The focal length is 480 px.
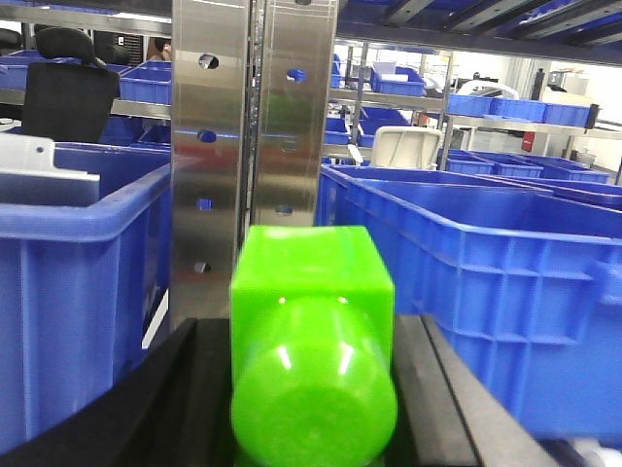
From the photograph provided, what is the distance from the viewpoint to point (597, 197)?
81.3 centimetres

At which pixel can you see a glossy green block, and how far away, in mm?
[311, 282], 89 mm

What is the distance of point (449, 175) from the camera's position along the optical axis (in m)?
1.009

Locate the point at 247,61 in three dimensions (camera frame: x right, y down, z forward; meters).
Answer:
(-0.034, -0.100, 0.318)

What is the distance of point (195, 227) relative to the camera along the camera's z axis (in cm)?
33.9

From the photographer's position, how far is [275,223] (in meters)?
0.346

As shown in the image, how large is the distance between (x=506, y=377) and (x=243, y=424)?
0.333m

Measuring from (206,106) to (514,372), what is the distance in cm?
29.3

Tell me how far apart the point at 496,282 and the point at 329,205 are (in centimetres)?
44.6

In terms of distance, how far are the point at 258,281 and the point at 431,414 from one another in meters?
0.037

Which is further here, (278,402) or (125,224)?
(125,224)

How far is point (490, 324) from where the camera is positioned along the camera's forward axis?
1.137ft

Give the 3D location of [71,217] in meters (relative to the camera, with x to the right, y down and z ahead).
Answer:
(-0.116, 0.003, 0.245)

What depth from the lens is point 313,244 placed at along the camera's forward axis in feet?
0.345

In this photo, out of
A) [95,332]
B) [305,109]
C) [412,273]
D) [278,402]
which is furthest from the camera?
[412,273]

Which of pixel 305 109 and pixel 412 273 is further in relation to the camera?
pixel 412 273

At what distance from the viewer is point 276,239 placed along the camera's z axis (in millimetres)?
107

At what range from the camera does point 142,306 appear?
1.337 feet
